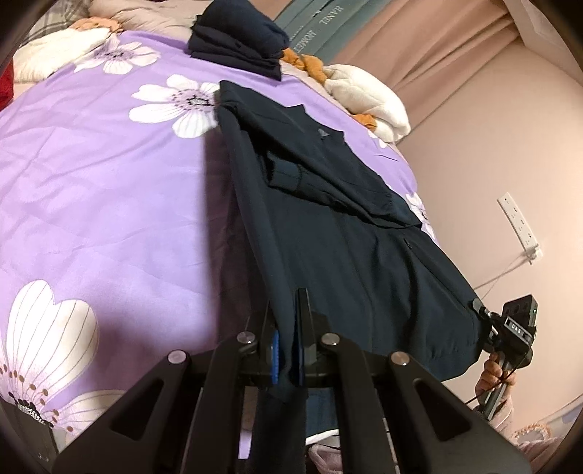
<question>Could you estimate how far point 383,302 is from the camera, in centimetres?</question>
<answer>30.6</answer>
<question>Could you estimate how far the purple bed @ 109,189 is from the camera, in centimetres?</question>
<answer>16.2</answer>
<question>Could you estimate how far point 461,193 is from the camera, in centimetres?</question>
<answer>106.3</answer>
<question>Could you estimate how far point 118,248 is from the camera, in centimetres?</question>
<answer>14.6</answer>
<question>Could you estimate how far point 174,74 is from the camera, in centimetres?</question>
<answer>33.3</answer>
